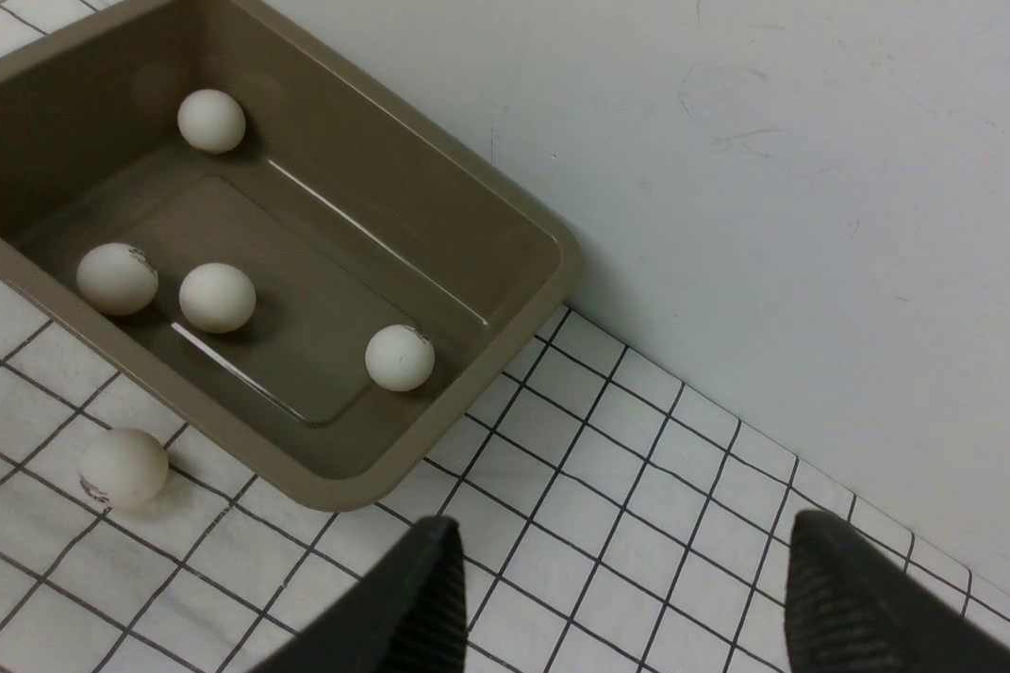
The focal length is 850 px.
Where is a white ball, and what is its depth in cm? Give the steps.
Position in the image: (399, 354)
Opposite edges: (372, 337), (425, 380)
Size in the image = √((425 - 372)² + (380 - 337)²) = 68 px
Real size ≈ 3.9 cm
Depth = focal length · real size / size in the image = 850 · 3.9 / 68 = 48.8 cm
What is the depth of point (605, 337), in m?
0.60
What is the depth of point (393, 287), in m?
0.56
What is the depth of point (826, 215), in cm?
45.5
